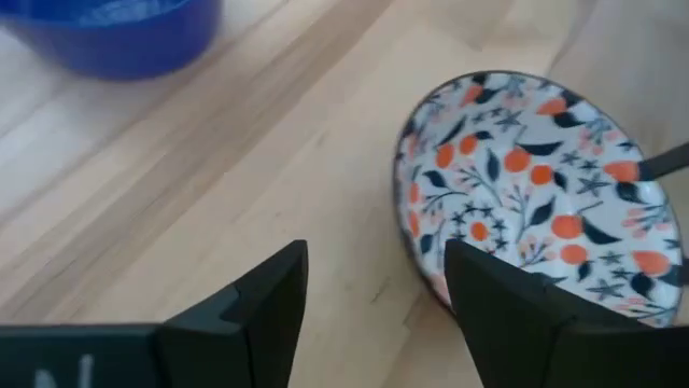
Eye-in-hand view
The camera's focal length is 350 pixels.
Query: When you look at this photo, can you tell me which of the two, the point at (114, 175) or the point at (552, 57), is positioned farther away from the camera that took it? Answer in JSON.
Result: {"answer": "point at (552, 57)"}
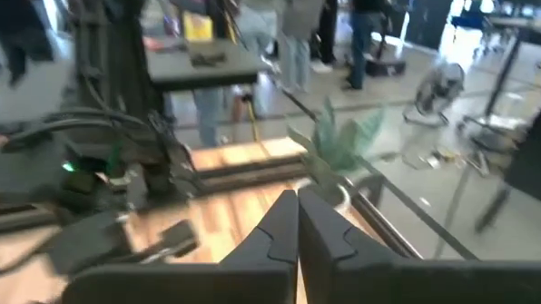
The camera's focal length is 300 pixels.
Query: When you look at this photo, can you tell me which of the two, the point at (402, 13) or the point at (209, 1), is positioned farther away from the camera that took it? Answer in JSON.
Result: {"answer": "point at (402, 13)"}
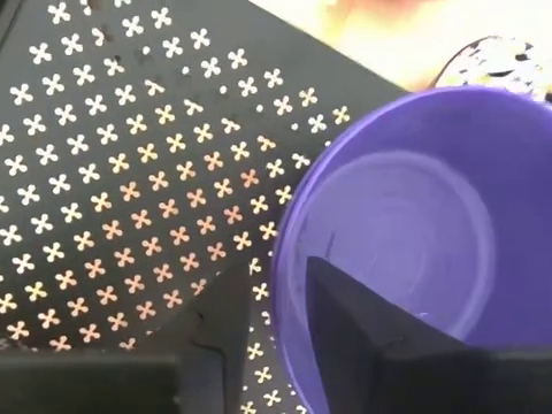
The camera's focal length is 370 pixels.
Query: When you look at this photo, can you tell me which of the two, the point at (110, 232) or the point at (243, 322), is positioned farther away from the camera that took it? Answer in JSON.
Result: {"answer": "point at (110, 232)"}
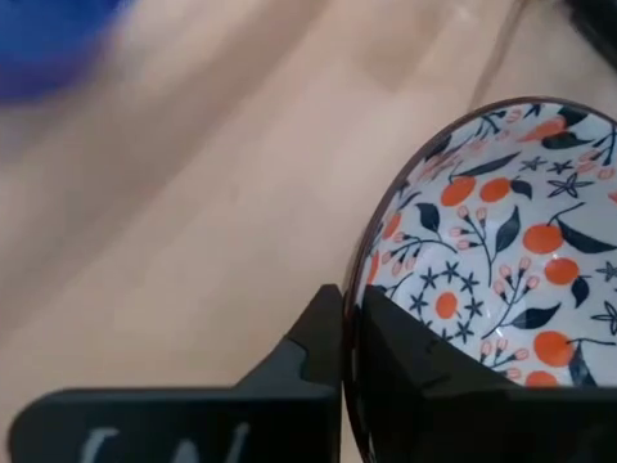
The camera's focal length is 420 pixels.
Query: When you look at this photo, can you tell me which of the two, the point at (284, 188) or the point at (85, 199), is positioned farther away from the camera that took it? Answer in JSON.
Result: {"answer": "point at (284, 188)"}
